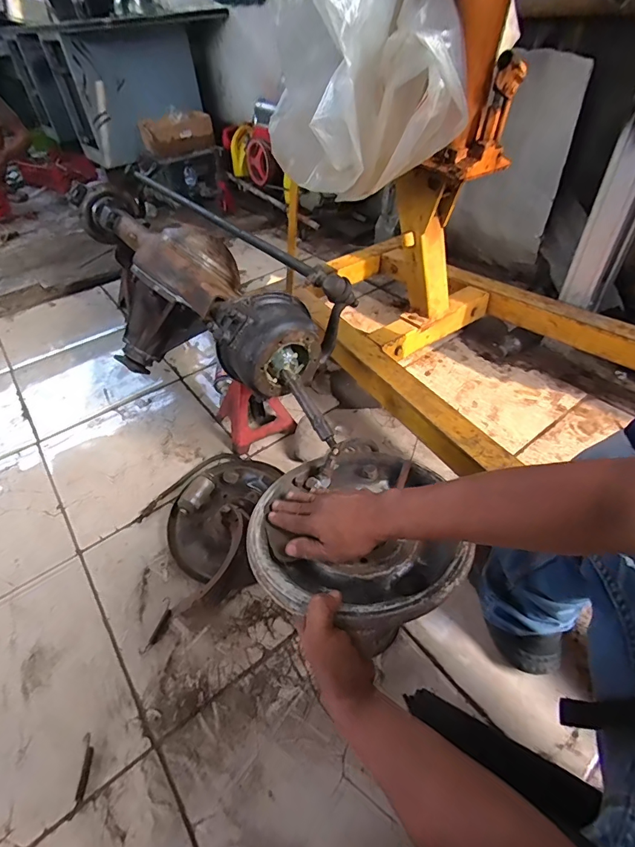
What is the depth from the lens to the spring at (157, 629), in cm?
77.0
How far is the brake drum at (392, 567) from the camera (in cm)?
53.2
